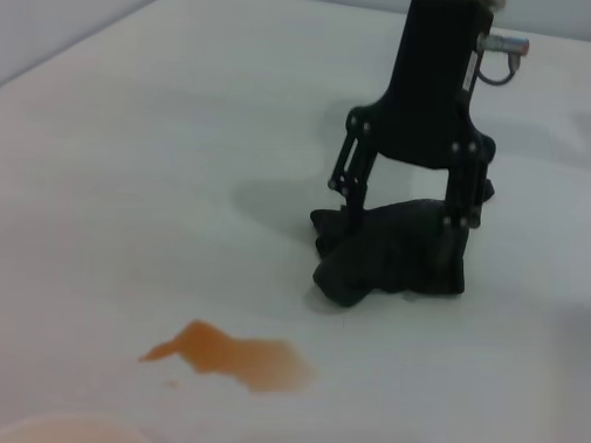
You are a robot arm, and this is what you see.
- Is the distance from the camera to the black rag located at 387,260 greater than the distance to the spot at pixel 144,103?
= No
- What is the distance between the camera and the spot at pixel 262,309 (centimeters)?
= 42.3
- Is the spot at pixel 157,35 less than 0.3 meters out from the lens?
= No
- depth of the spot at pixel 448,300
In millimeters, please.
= 436
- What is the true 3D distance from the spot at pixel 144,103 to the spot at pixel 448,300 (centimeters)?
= 34.3
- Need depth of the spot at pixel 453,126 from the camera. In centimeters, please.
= 38.6
